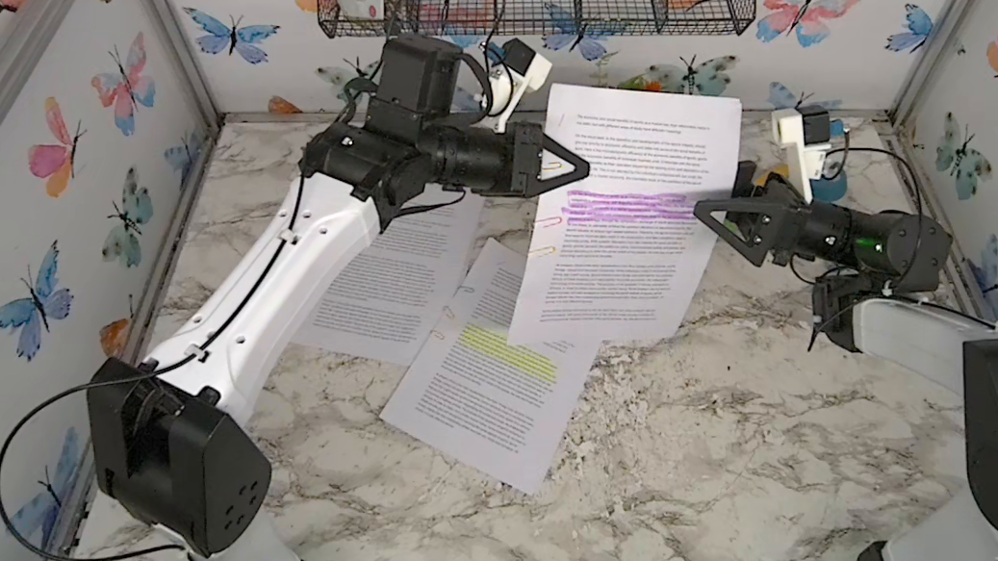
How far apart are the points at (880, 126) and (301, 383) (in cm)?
101.7
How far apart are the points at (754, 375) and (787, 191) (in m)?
0.341
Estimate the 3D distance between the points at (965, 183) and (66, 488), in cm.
130.7
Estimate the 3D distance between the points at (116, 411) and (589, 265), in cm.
45.2
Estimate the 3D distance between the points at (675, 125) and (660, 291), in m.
0.189
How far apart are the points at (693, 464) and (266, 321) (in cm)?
59.4
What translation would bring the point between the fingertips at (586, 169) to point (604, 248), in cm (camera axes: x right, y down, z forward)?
2.2, 8.1, 3.1
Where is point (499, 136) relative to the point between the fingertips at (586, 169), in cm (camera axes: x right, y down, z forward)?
-8.4, -3.0, -5.3
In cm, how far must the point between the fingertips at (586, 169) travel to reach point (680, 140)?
10.4
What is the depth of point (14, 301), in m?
0.815
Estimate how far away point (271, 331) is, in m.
0.479
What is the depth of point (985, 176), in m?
1.057
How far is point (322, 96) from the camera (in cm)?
123.9
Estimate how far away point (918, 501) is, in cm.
84.1
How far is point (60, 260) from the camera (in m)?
0.892
